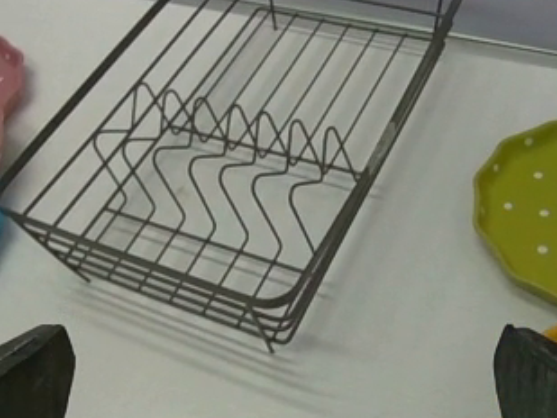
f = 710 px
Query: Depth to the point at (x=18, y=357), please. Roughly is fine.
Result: around 121 millimetres
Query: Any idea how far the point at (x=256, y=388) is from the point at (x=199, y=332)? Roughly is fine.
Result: around 68 millimetres
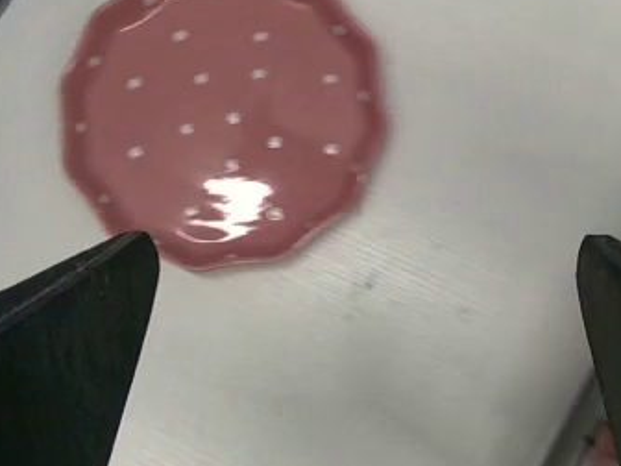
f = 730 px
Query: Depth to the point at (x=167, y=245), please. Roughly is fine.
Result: around 441 millimetres
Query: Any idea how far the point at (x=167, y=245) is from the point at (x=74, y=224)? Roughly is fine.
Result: around 61 millimetres
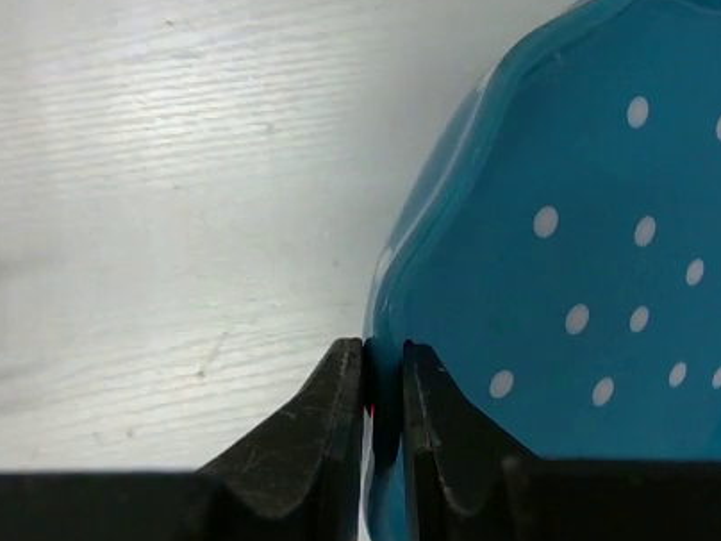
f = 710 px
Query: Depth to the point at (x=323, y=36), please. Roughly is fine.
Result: around 225 millimetres
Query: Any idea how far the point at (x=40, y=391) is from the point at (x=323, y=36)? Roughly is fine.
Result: around 160 millimetres
